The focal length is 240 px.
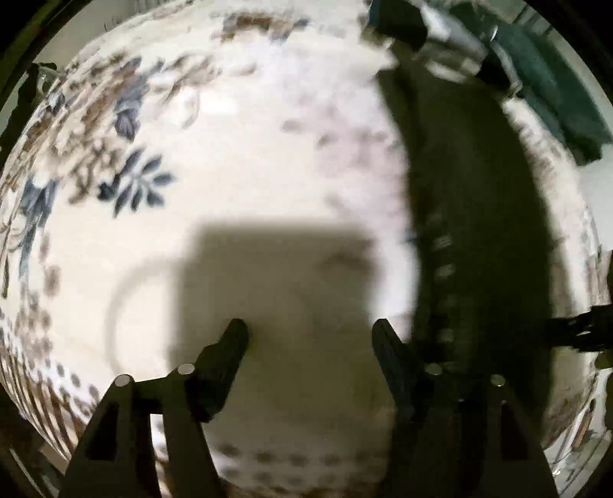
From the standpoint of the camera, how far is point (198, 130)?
15.8 centimetres

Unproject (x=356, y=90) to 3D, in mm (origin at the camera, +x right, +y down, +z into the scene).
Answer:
(52, -174, 193)

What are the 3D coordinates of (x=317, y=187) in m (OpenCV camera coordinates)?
(0.007, -0.052, 0.165)

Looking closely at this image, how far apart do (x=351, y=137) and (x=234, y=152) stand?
0.095m

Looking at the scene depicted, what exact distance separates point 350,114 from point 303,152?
0.213 ft

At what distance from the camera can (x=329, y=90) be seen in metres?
0.184

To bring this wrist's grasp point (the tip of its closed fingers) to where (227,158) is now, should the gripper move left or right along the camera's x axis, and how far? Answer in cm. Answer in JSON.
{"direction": "left", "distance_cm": 5.9}

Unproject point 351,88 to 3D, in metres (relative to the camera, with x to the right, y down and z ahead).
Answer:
(0.046, -0.175, 0.192)

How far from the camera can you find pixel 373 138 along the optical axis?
177 millimetres

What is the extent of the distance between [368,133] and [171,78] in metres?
0.214

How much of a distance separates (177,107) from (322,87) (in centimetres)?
14.0

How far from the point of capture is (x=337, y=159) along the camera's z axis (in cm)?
16.9

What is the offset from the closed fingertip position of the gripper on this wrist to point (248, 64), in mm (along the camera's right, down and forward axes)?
(-61, -238, 47)

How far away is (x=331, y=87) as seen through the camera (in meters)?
0.186

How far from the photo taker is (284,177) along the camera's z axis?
6.38 inches

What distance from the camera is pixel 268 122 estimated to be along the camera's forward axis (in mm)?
165

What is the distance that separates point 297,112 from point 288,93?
2.9 cm

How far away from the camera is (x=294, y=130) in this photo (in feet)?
0.547

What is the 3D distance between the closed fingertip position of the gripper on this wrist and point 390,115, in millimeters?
207

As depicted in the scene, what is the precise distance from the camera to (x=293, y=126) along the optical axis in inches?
6.56

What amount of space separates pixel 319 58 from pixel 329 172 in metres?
0.170
